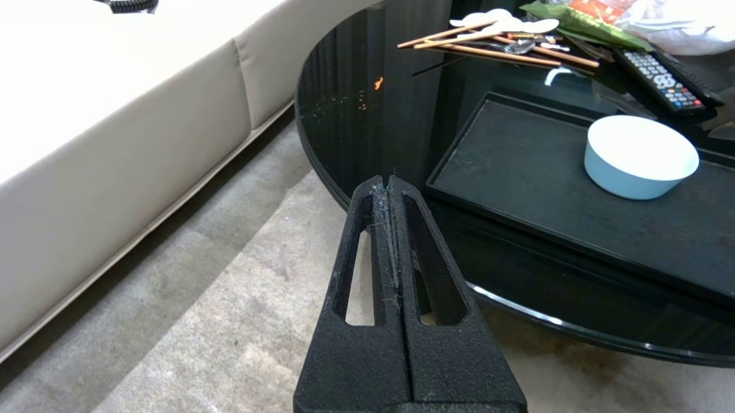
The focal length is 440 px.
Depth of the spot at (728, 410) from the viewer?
80.5 cm

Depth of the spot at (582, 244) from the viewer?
47.1 cm

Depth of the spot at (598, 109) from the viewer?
69.1 cm

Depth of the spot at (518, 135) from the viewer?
62.3 cm

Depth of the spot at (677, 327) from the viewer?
41.1 cm

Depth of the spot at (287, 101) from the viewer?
129.8 cm

